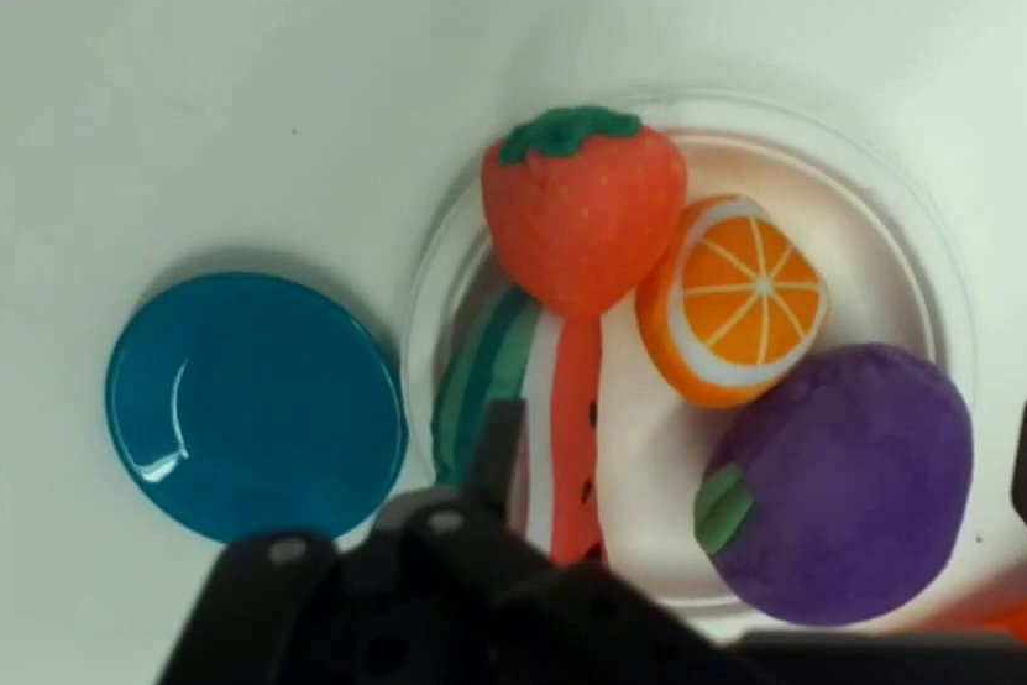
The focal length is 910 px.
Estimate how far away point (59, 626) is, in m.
0.339
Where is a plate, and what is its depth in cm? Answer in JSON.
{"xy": [871, 267], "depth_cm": 28.3}
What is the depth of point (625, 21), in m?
0.271
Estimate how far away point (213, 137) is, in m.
0.287
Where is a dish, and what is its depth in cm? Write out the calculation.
Location: (255, 407)
Edge pixels: (106, 415), (399, 397)
Apparent span = √((399 - 106)² + (415 - 397)²) = 294 px
Physical span ≈ 9.7 cm
Distance from the camera = focal length × physical span / apparent span = 910 × 9.7 / 294 = 30.0 cm
